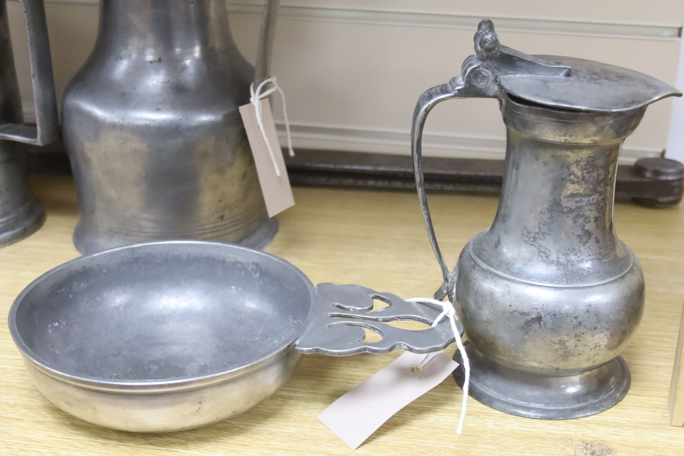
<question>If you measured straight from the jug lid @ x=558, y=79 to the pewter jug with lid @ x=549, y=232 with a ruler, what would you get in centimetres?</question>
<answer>6.9</answer>
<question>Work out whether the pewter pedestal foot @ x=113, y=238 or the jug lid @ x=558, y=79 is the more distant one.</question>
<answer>pewter pedestal foot</answer>
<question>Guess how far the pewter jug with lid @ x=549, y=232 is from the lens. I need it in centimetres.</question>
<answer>53.0</answer>
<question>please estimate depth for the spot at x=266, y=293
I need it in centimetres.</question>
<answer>62.4</answer>
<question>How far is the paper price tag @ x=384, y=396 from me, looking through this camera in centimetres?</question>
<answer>54.8</answer>
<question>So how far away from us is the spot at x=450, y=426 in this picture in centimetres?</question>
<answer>54.7</answer>
